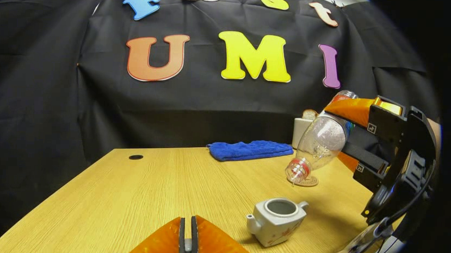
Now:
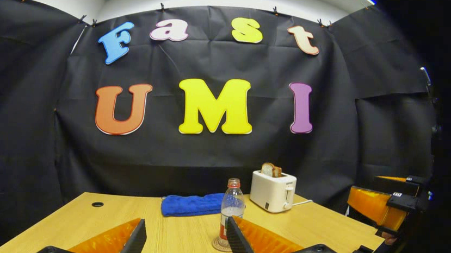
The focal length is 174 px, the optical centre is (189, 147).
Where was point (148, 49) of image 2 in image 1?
[181, 7]
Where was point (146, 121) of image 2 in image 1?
[186, 67]
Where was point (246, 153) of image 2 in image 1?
[286, 100]
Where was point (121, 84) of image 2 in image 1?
[155, 36]
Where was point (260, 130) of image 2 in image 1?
[298, 80]
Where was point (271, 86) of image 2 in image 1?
[302, 45]
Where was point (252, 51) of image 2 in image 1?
[282, 16]
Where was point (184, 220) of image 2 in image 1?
[244, 163]
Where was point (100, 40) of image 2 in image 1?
[126, 1]
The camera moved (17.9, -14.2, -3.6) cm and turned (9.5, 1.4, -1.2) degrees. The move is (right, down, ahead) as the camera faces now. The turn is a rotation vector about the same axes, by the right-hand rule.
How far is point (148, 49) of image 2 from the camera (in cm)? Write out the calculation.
Match in image 1: (181, 7)
Lens distortion: too large to triangulate
Depth ≈ 79.5 cm
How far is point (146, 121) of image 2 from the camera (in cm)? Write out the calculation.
Match in image 1: (186, 67)
Lens distortion: too large to triangulate
Depth ≈ 80.1 cm
